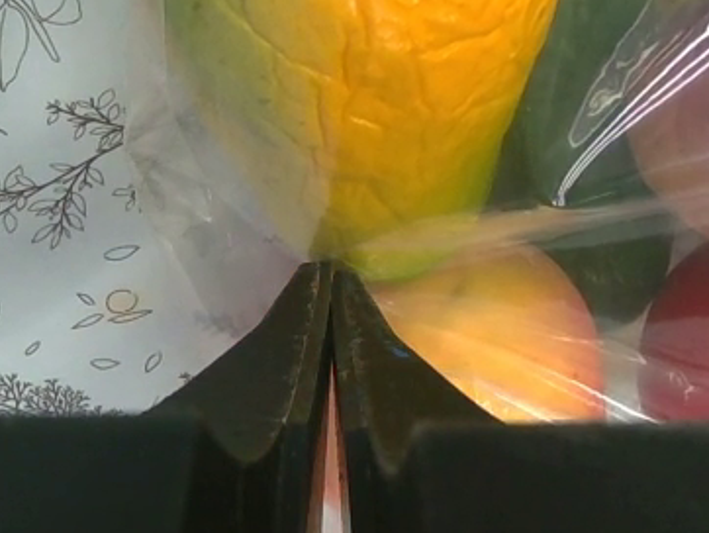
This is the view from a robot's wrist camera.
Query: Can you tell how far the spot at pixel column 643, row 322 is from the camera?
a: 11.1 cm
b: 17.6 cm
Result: b
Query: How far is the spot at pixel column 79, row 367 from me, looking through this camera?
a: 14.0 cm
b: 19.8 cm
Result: b
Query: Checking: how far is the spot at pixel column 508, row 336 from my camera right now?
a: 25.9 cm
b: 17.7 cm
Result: b
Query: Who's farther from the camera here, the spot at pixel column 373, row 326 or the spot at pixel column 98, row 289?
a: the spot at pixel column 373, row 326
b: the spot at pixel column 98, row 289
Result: b
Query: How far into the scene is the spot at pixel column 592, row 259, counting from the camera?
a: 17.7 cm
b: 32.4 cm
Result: a
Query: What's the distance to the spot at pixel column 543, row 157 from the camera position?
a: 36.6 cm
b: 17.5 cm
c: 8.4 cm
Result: b
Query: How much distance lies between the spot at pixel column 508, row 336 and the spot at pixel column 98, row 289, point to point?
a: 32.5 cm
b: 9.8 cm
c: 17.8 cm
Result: b
